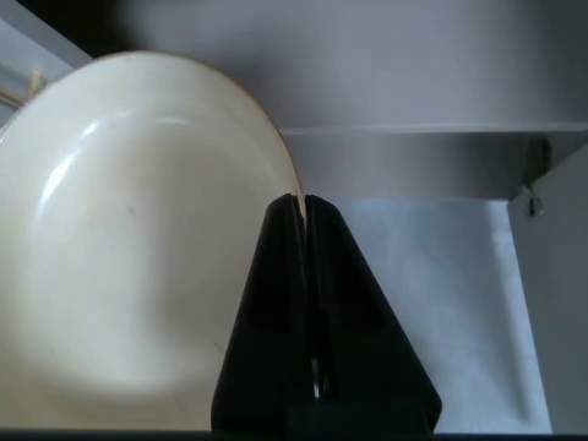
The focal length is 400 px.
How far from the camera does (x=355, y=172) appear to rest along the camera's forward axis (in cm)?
69.2

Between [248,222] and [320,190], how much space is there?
54.6 centimetres

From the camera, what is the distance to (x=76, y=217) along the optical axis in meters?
0.177

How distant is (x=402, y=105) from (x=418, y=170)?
0.275 m

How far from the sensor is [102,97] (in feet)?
0.563

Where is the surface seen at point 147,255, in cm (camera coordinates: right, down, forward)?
(-6.3, 1.5, 16.9)

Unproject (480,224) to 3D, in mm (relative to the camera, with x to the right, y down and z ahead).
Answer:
(350, 8, 770)

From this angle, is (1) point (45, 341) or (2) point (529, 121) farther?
(2) point (529, 121)

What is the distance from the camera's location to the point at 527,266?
0.593m

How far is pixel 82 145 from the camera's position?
7.04 inches

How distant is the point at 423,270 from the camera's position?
2.586ft

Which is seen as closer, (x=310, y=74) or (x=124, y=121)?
(x=124, y=121)

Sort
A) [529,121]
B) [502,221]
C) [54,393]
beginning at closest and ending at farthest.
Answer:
[54,393], [529,121], [502,221]

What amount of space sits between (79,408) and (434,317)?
28.48 inches

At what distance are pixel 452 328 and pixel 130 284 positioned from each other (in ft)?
2.380

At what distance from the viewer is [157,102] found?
170 mm

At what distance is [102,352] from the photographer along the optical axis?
0.544 ft

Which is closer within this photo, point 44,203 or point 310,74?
point 44,203

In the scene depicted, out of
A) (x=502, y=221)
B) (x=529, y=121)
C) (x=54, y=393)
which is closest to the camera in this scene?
(x=54, y=393)

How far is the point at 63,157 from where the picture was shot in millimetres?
178

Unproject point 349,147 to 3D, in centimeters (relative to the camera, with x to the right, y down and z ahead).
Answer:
(9.4, -12.5, 69.0)

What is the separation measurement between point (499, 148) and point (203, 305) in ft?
2.005

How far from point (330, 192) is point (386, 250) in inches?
7.67
